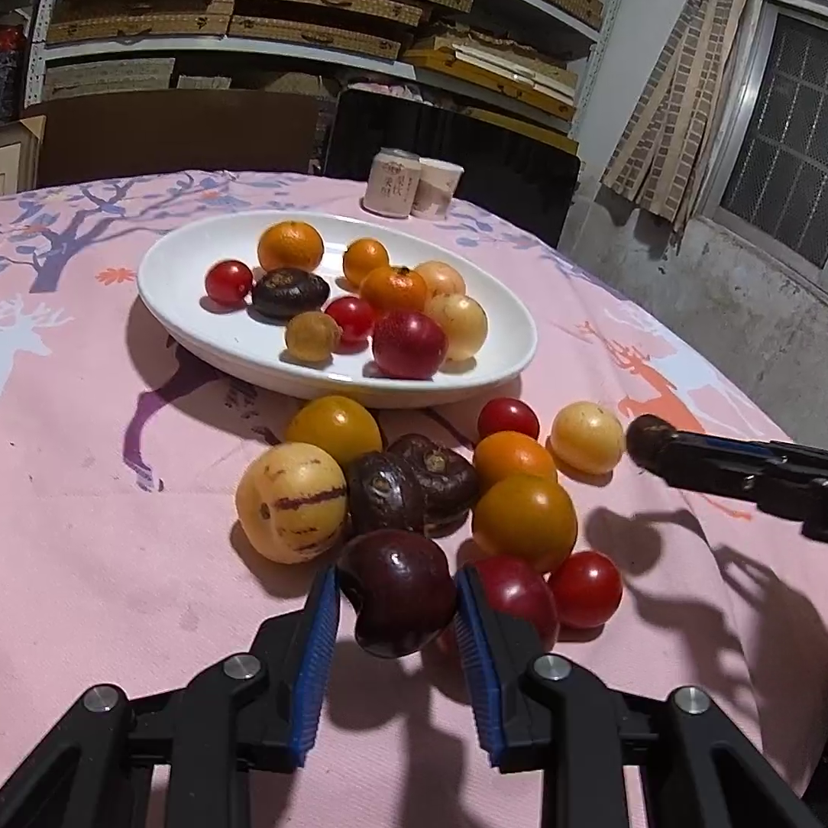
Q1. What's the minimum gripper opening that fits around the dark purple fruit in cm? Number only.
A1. 2.5

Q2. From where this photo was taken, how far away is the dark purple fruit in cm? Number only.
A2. 10.7

